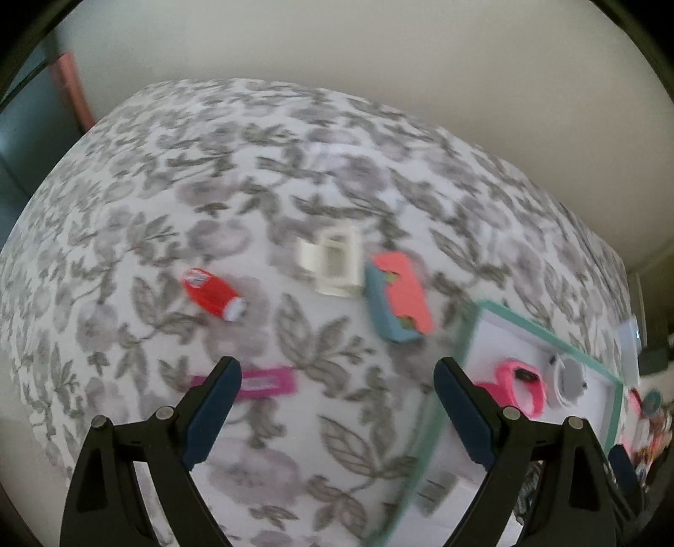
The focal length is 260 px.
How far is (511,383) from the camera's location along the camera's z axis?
16.4cm

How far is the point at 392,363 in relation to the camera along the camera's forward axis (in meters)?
0.191

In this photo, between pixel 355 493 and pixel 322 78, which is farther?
pixel 322 78

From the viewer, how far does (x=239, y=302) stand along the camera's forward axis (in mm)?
190

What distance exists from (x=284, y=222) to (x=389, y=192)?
0.374 feet

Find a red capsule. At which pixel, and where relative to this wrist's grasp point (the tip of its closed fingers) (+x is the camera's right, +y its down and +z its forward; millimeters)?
[212,294], offset (-94, -30, 52)

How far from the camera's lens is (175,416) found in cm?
6.6

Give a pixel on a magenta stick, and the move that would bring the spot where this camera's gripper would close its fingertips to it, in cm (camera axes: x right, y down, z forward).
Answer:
(263, 382), offset (-5.1, 3.1, 3.9)

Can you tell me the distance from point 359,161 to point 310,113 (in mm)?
133

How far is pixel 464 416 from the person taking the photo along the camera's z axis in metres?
0.078

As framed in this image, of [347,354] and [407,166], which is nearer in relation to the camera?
[347,354]

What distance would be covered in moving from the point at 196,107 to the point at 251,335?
42.0cm

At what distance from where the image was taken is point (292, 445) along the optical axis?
162 millimetres

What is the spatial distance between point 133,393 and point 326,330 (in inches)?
7.15

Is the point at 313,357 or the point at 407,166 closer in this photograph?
the point at 313,357

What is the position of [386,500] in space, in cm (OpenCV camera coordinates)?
(3.9, 16.3, 14.7)

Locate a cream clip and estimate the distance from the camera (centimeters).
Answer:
[332, 263], 19.4 centimeters

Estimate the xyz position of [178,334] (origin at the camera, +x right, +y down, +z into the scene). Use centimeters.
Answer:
(-13.1, 3.8, 18.5)

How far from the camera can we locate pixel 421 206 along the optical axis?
25.2 centimetres

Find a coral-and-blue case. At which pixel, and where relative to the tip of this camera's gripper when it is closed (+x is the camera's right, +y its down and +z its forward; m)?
(398, 292), offset (0.048, -0.032, 0.063)

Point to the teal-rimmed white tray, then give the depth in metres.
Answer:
[547,336], 0.181 metres

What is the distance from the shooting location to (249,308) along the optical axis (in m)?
0.199
